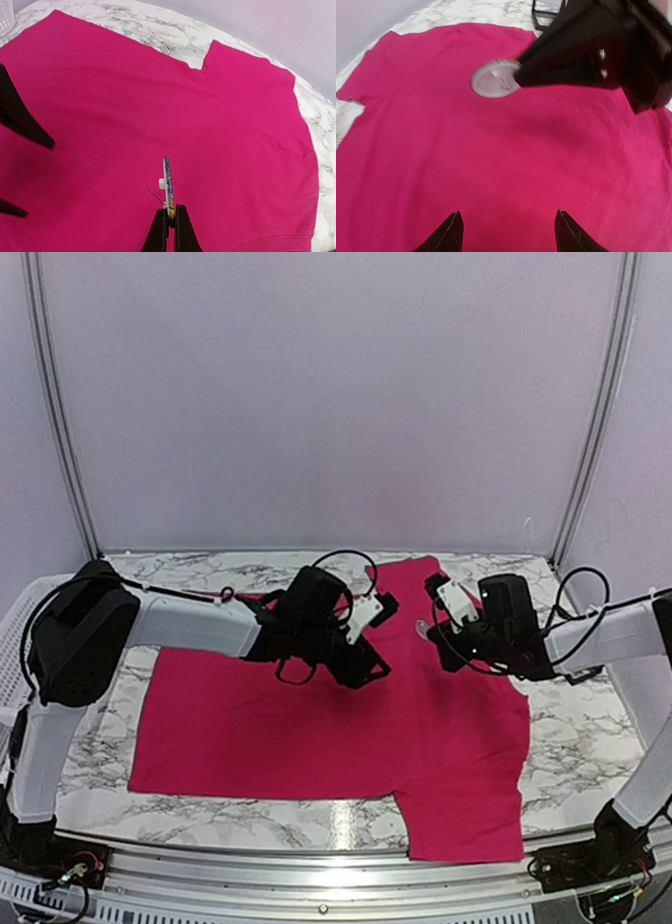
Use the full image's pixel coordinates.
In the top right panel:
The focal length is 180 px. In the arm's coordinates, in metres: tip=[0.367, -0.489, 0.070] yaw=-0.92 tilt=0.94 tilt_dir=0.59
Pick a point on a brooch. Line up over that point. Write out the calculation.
Brooch: pixel (493, 79)
Spot straight below the gripper: (504, 220)
Error right in the image: about -0.010 m
Error up in the image: about 0.092 m
Image right, in the arm's axes = (cos(yaw), sin(yaw)) = (cos(-0.92), sin(-0.92)) = (0.606, -0.796)
Image up, in the arm's axes = (-sin(yaw), cos(yaw)) = (0.796, 0.606)
Move = error right * image right + error up * image up = -0.010 * (0.606, -0.796) + 0.092 * (0.796, 0.606) = (0.067, 0.064) m
New position = tip + move = (0.367, -0.489) + (0.067, 0.064) = (0.434, -0.425) m
Length of the move = sqrt(0.067^2 + 0.064^2) = 0.093 m
Lined up to begin with (within 0.02 m)? 0.093 >= 0.02, so no
